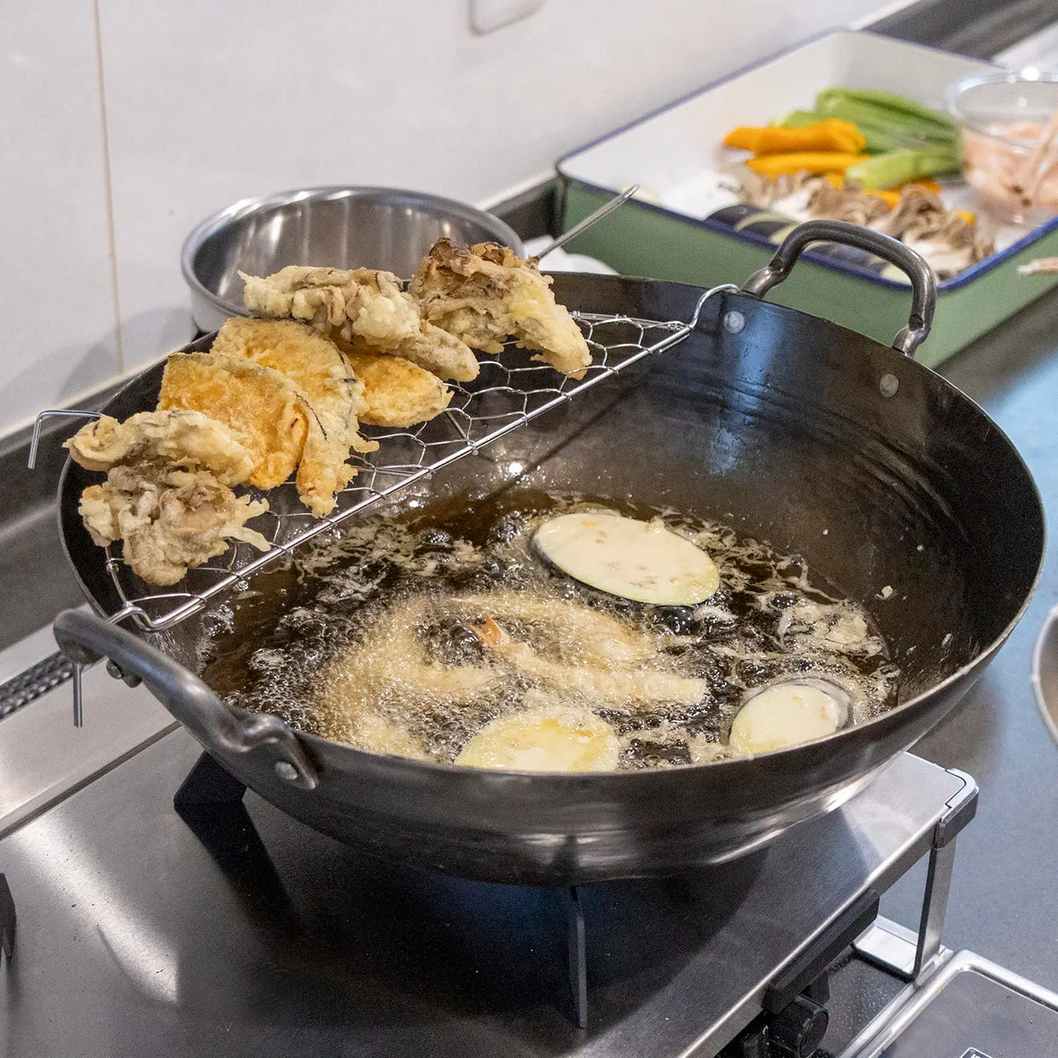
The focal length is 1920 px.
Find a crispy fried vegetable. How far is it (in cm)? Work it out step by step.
Location: (242, 407)
Edges: (171, 355), (302, 450)
Size in the image = sqrt((302 - 171)^2 + (450 - 355)^2) = 162 px
True size ≈ 5.7 cm
Depth = focal length * true size / size in the image = 1920 * 5.7 / 162 = 67.6 cm
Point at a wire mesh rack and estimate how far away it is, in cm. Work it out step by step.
Location: (401, 460)
Edges: (110, 619), (724, 286)
Size in the image = sqrt((724 - 110)^2 + (619 - 286)^2) = 698 px
True size ≈ 28.8 cm
Depth = focal length * true size / size in the image = 1920 * 28.8 / 698 = 79.2 cm
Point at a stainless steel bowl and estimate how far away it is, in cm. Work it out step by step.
Location: (321, 238)
Edges: (181, 264), (498, 219)
Size in the image = sqrt((498 - 181)^2 + (264 - 219)^2) = 320 px
True size ≈ 15.0 cm
Depth = focal length * true size / size in the image = 1920 * 15.0 / 320 = 90.0 cm
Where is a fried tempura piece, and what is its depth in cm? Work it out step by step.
Location: (360, 316)
Edges: (239, 273), (476, 360)
Size in the image = sqrt((476 - 239)^2 + (360 - 273)^2) = 252 px
True size ≈ 9.4 cm
Depth = focal length * true size / size in the image = 1920 * 9.4 / 252 = 71.6 cm
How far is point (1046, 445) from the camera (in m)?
1.020
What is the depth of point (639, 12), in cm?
110.4
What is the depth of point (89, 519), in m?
0.628
